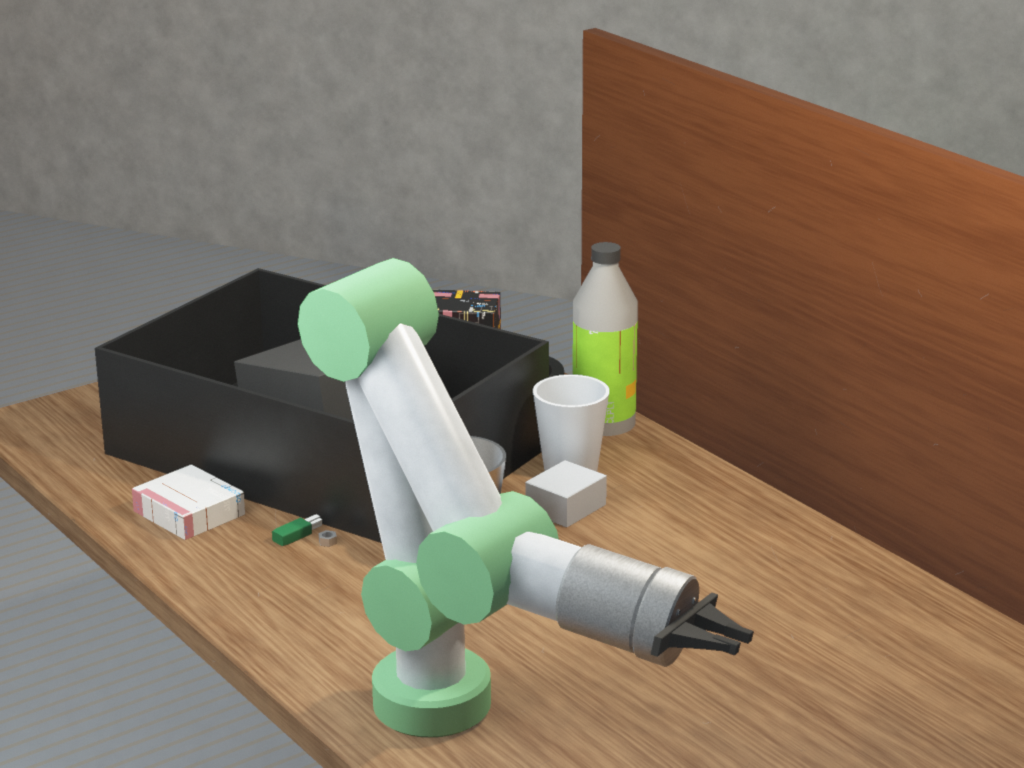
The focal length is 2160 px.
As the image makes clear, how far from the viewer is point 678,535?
207.0 centimetres

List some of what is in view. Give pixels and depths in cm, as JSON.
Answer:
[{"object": "box", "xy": [568, 492], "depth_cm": 208.1}, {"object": "cup", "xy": [571, 419], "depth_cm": 212.9}]

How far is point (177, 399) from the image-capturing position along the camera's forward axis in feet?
7.04

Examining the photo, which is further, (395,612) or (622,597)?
(395,612)

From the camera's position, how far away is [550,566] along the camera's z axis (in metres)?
1.58

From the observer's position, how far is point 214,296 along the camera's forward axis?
232.4cm

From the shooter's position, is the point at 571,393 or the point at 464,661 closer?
the point at 464,661

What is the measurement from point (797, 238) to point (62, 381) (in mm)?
2358

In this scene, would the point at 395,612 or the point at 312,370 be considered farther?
the point at 312,370

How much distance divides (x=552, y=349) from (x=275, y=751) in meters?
1.54

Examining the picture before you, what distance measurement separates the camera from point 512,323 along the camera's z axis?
15.360 ft

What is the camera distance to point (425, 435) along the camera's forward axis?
1633 mm

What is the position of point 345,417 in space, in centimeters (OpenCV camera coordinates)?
(-16.2, 3.3, 210.9)

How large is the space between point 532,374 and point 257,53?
2.86m

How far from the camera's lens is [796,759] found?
173.0 centimetres

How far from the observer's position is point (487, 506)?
1.62 m

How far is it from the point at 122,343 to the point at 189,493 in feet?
0.68

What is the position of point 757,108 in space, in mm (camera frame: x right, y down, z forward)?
(275, -309, 2424)
